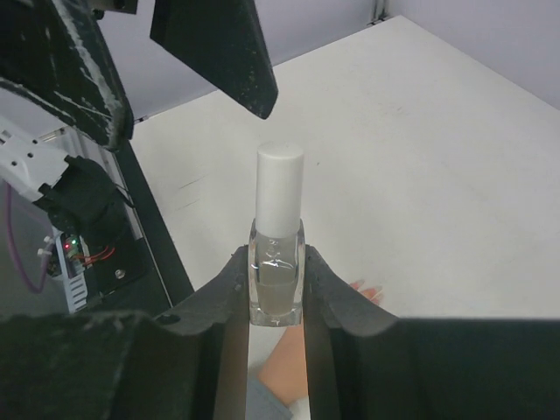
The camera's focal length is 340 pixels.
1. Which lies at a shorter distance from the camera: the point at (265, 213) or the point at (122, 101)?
point at (122, 101)
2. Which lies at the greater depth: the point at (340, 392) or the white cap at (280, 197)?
white cap at (280, 197)
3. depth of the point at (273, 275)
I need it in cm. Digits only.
12.2
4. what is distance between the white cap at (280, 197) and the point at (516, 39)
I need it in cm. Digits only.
73.9
